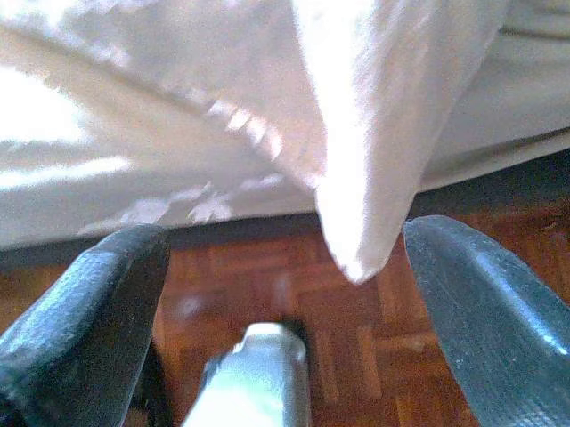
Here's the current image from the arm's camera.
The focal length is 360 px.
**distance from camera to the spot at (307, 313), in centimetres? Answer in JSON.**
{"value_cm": 69.3}

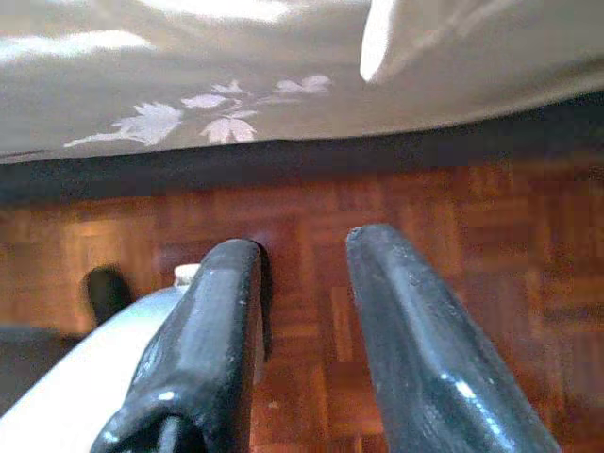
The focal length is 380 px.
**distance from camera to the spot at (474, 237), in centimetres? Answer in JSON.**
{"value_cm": 69.7}

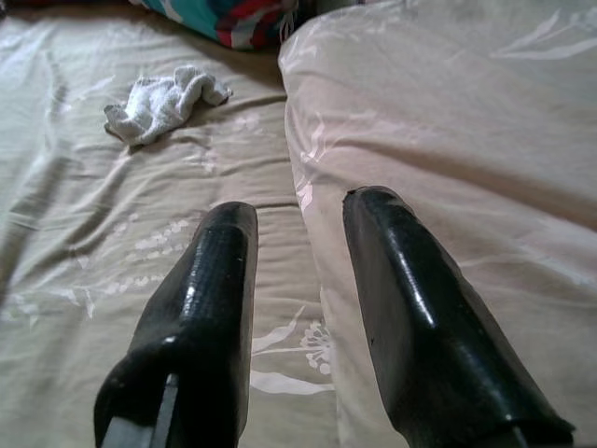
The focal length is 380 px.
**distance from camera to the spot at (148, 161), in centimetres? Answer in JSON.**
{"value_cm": 50.9}

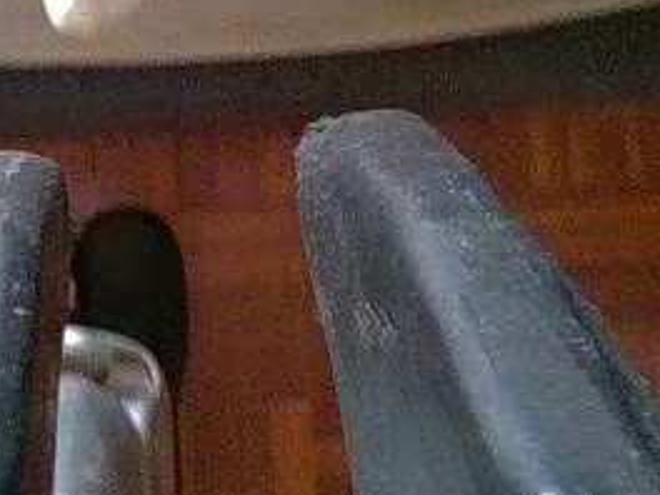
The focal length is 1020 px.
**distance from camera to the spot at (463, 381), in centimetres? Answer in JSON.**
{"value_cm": 6.4}

